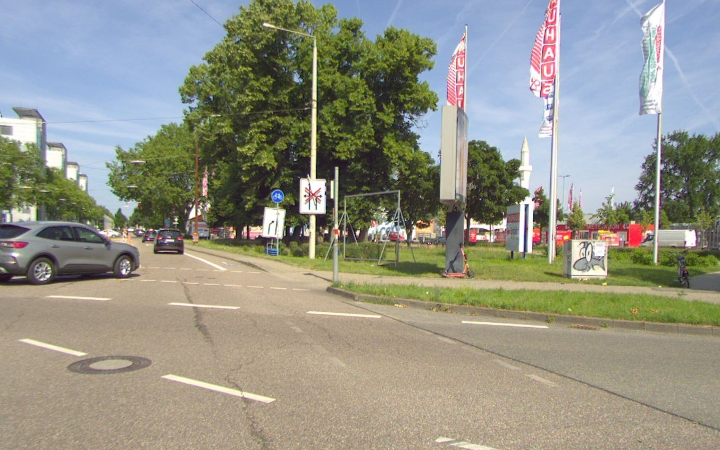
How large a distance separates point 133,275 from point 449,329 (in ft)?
40.0

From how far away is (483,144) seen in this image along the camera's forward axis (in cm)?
4161

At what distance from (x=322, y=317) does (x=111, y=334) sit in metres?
3.54

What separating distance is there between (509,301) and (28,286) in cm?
1153

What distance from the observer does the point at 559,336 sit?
8272mm

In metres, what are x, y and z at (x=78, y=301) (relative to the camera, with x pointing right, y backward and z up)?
(-5.76, -10.60, -1.50)

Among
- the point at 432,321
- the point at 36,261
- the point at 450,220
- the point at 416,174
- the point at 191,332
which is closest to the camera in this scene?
the point at 191,332

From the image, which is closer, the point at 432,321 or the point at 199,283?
the point at 432,321

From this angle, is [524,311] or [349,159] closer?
[524,311]

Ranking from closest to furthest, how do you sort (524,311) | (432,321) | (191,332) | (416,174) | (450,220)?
(191,332)
(432,321)
(524,311)
(450,220)
(416,174)

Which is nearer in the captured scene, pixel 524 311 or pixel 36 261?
pixel 524 311

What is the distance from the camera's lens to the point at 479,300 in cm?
1102

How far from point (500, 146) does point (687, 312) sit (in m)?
33.2

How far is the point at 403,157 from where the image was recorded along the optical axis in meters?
44.7

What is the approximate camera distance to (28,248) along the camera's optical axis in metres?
13.2

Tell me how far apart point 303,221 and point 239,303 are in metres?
36.4

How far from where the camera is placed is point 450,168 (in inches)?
648

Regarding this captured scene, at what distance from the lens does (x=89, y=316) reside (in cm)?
882

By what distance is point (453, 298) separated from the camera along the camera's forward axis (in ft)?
37.4

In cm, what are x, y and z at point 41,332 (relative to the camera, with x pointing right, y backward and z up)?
(-453, -734, -147)

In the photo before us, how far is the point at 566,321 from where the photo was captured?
999 cm

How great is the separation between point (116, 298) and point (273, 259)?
13388 millimetres

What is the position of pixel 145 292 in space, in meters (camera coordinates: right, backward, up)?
(-5.04, -12.26, -1.54)
